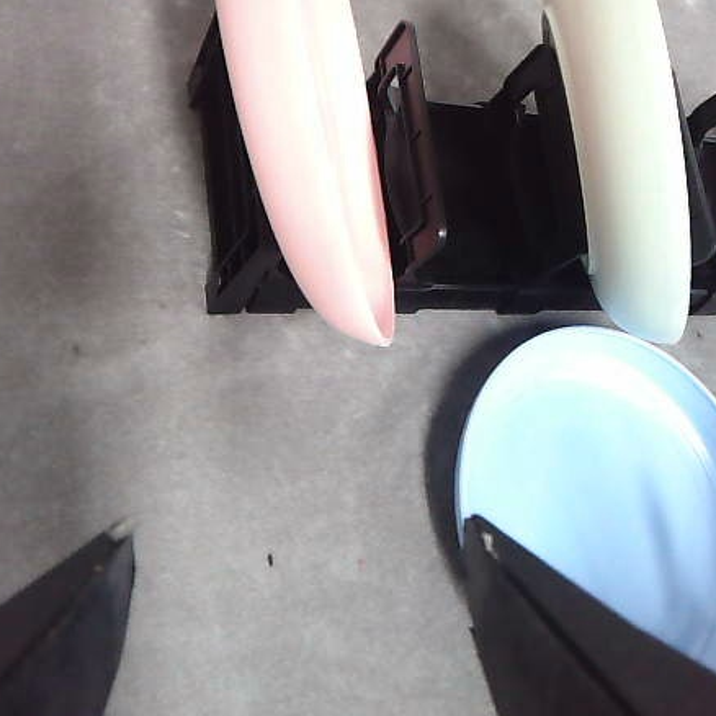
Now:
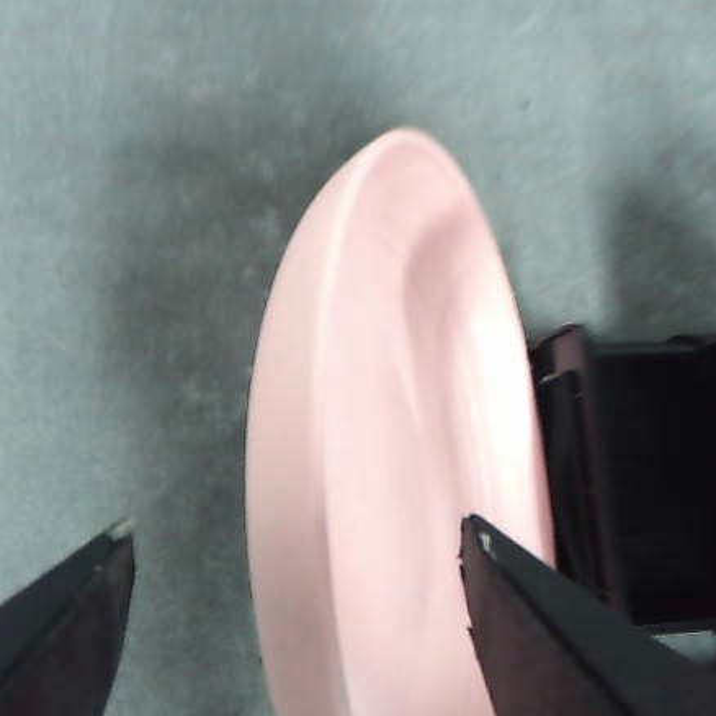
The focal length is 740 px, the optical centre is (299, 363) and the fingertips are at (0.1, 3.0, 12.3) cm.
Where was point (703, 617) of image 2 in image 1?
[486, 288]
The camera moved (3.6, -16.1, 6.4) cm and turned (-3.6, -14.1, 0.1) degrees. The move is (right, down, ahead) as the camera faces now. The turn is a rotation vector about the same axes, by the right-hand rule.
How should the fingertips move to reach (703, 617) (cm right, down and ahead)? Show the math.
Match in image 1: (486, 288)
Lens distortion: small
With the camera's turn undone = (486, 288) rotated by (3.6, 14.1, -0.1) degrees = (700, 230)
Disparity in y = 230 - 617 = -387 px
Pixels from centre = 230 - 363 = -133 px
Depth = (focal length * move down - pixels from centre * move ahead) / disparity = (740 * (-16.1) - (-133) * 6.4) / (-387) = (-11914 - (-851.2)) / (-387) = -11062.8 / (-387) = 28.6 cm
Right of the camera = (x - centre x) * depth / focal length = (703 - 299) * 28.6 / 740 = 15.6 cm
Down from the camera = (y - centre y) * depth / focal length = (617 - 363) * 28.6 / 740 = 9.8 cm
From the fingertips = (right, down, depth) - fingertips = (15.6, 9.8, 28.6) - (0.1, 3.0, 12.3) = (15.5, 6.8, 16.3) cm
Between the fingers? no
